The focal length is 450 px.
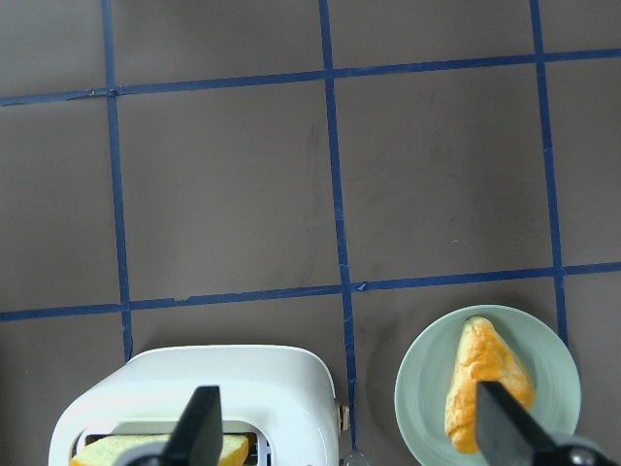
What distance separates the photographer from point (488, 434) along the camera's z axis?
0.446 feet

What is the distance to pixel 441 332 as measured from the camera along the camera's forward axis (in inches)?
19.33

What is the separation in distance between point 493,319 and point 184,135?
1.304 ft

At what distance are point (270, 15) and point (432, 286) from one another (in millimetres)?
354

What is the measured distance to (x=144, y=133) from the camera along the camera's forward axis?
1.642ft

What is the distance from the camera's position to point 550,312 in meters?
0.502

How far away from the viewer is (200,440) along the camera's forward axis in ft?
0.389

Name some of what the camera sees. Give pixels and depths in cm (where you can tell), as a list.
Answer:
- toaster (193, 387)
- green plate (417, 408): 49.4 cm

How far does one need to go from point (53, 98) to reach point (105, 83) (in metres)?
0.060

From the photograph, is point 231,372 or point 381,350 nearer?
point 231,372

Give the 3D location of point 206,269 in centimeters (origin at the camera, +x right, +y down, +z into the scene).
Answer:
(-12.3, 4.4, 50.1)

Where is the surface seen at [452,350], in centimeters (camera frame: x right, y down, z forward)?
(15.1, 13.4, 49.6)

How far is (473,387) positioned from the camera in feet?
1.493

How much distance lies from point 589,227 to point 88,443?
0.534 m

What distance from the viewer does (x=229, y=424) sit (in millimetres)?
341

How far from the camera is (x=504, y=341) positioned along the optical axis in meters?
0.476

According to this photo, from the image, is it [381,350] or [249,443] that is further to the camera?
[381,350]
